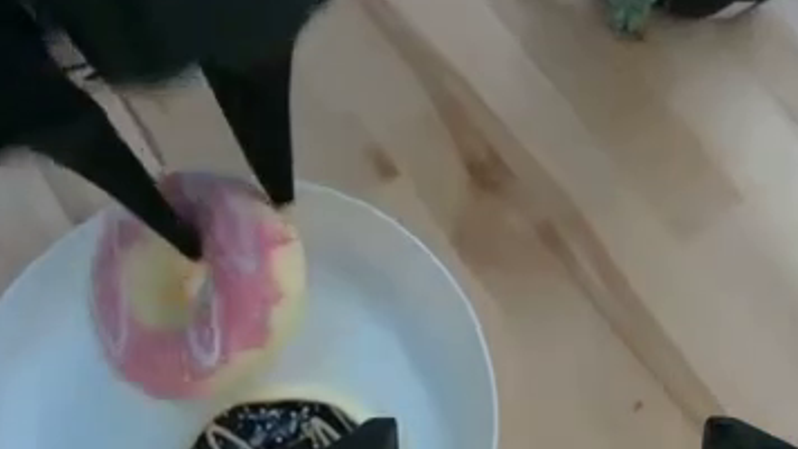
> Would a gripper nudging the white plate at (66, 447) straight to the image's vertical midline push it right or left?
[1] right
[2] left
1
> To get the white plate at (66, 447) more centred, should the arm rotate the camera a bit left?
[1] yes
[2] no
1
